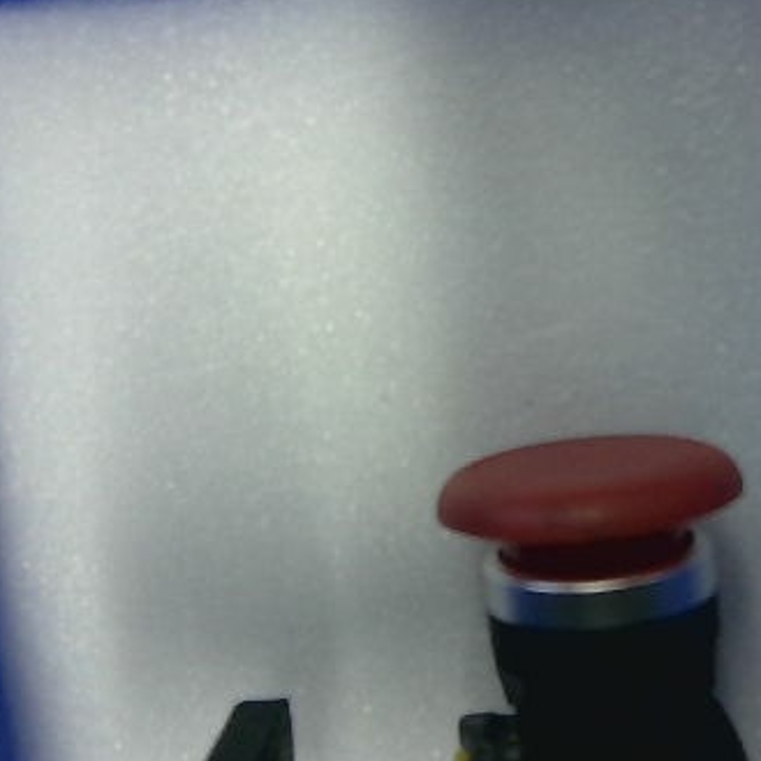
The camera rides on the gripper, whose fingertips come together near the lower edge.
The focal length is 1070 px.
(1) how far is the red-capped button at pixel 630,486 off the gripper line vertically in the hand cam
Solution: 44 millimetres up in the wrist view.
